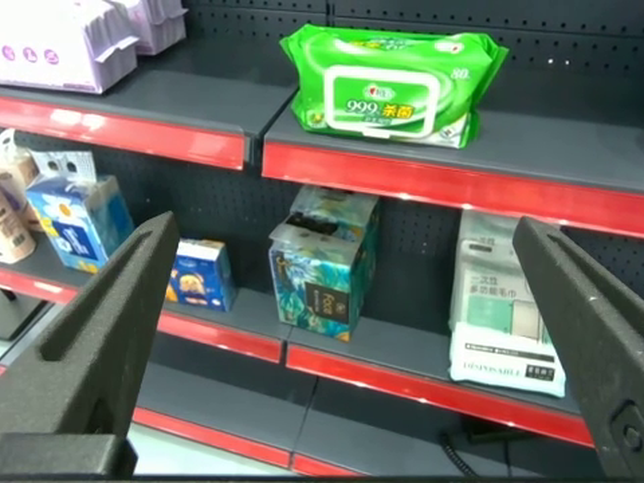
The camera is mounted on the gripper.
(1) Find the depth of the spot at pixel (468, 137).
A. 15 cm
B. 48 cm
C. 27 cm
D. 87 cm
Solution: B
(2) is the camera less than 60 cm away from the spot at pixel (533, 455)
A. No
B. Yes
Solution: A
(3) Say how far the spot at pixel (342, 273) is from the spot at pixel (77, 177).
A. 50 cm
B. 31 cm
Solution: A
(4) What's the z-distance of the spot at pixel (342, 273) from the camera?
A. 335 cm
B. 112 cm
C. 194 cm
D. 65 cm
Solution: D
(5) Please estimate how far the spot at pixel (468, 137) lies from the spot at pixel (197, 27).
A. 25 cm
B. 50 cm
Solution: B
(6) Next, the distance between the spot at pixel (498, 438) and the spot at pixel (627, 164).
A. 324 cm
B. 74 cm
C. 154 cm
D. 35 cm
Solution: B
